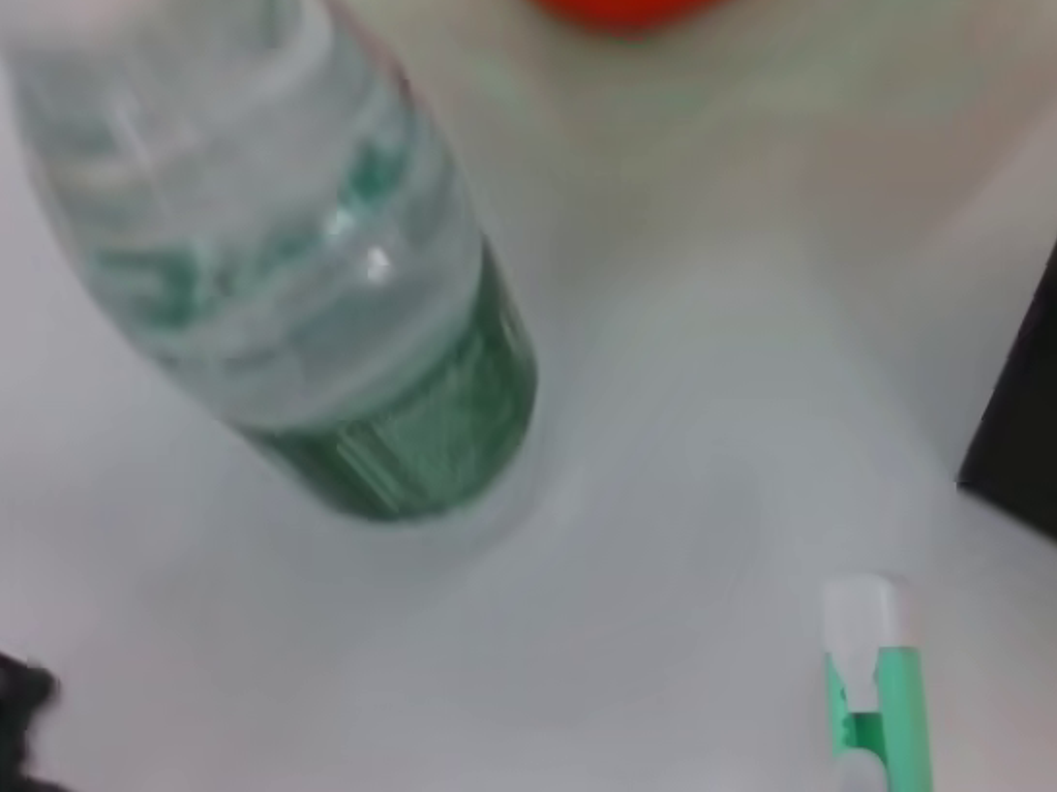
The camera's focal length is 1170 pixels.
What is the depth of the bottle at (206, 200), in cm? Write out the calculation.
Actual span ≈ 5.6 cm
Edge pixels: (82, 280), (404, 75)
Span in the image = sqrt((404 - 82)^2 + (280 - 75)^2) = 382 px
Depth = focal length * actual span / span in the image = 1170 * 5.6 / 382 = 17.2 cm
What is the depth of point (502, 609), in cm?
26.5
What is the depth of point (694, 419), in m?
0.28
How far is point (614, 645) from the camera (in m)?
0.26
